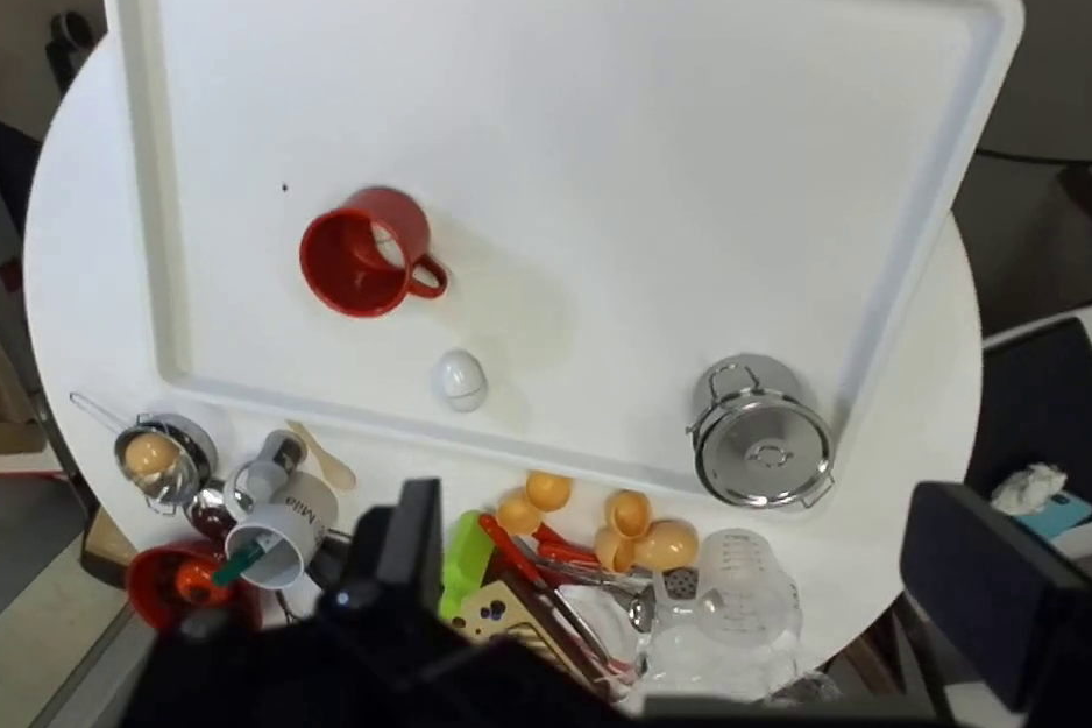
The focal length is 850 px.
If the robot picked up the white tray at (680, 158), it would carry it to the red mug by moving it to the left in the frame.
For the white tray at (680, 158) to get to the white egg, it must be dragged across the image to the left.
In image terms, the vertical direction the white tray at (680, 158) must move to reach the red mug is down.
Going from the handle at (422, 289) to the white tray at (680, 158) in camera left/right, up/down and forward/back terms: 19.9 centimetres to the right, 9.2 centimetres up and 4.3 centimetres back.
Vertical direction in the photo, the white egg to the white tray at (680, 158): up.
